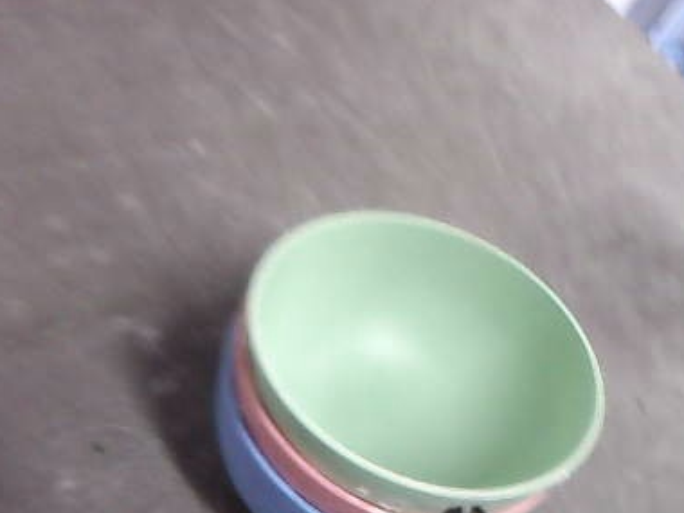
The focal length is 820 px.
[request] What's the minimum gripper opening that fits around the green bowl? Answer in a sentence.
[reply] The true width of the green bowl is 14.3 centimetres.
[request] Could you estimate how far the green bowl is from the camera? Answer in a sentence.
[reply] Measured from the camera, the green bowl is 41.3 centimetres away.
